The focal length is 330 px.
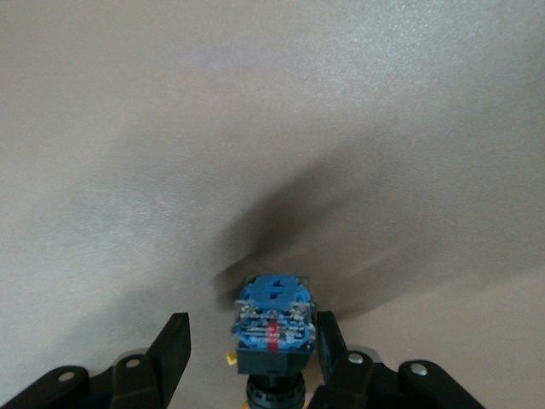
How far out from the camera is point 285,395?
142mm

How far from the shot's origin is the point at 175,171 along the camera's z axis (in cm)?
15.9

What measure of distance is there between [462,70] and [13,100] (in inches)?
8.06

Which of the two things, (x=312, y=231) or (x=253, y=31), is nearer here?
(x=253, y=31)

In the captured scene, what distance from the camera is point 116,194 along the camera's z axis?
0.542ft

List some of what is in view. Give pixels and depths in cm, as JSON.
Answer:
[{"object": "yellow-capped button", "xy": [274, 324], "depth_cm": 13.1}]

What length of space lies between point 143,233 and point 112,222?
0.02 meters

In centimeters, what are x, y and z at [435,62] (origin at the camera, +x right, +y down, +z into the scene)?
(6.6, -5.9, 13.4)

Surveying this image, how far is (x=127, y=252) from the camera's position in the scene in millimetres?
174

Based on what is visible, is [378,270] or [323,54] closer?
[323,54]

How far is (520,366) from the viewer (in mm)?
167

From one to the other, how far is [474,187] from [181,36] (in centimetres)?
14.5

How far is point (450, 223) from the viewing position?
0.494 ft

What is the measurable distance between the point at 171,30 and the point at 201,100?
0.03 meters

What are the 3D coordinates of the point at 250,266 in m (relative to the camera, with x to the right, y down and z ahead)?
(-0.012, 0.031, 0.168)

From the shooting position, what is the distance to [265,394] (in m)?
0.14

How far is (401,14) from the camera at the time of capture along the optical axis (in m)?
0.13
